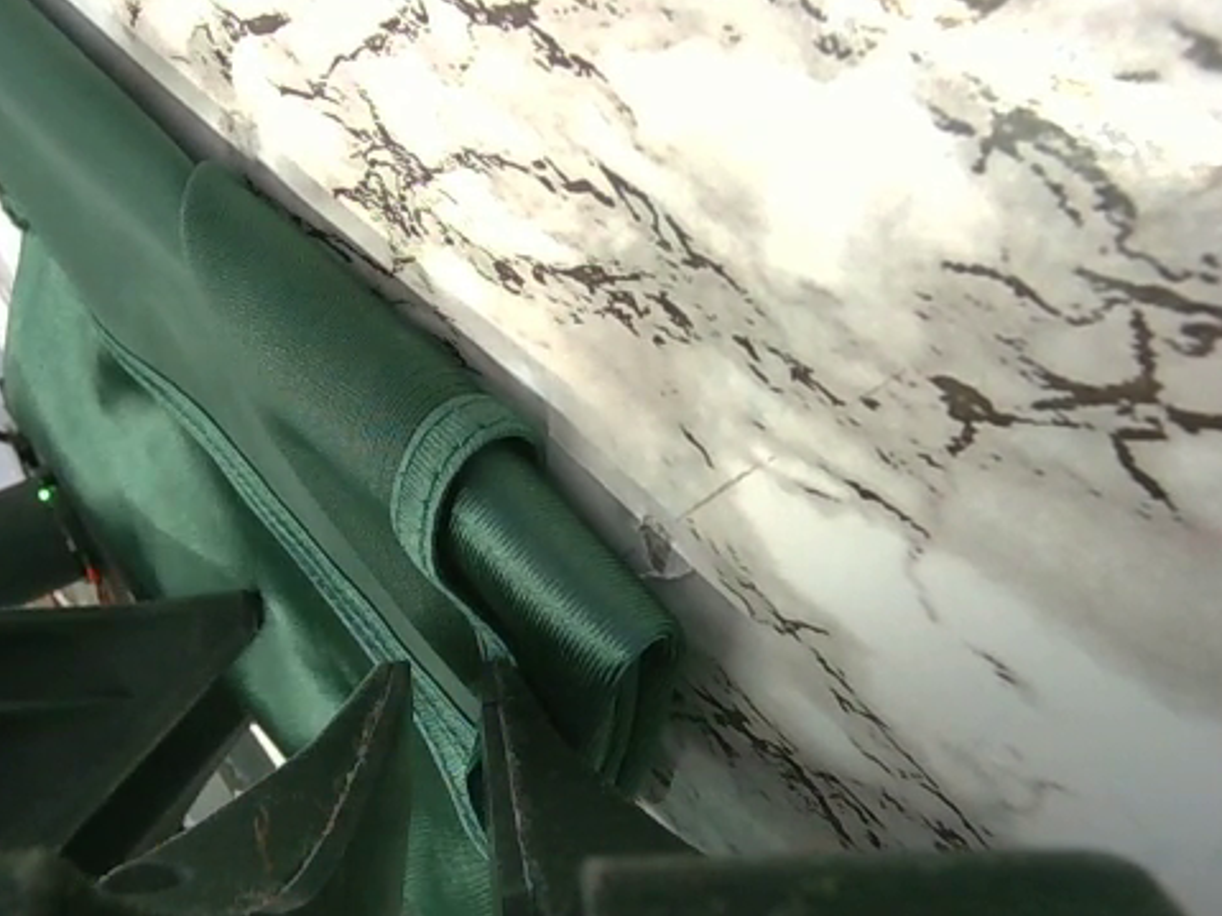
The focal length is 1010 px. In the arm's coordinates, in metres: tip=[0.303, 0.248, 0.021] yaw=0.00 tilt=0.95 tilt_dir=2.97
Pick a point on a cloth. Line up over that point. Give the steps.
Cloth: at (223, 435)
Spot straight below the gripper: (468, 674)
Gap right in the picture ≈ -0.096 m
Gap up in the picture ≈ -0.011 m (as if seen from straight overhead; perspective puts the point's pixel above the landing spot)
Picture right, in the arm's axes = (cos(yaw), sin(yaw)) = (cos(0.00), sin(0.00)) = (1.000, 0.000)
Picture up, in the arm's axes = (-sin(yaw), cos(yaw)) = (0.000, 1.000)
Move = gap right × picture right + gap up × picture up = -0.096 × (1.000, 0.000) + (-0.011) × (0.000, 1.000) = (-0.096, -0.011) m
Goal = tip + move = (0.303, 0.248) + (-0.096, -0.011) = (0.207, 0.237) m
Distance to move = √((-0.096)² + (-0.011)²) = 0.097 m
Lined up to begin with (within 0.02 m)? 0.097 ≥ 0.02, so no
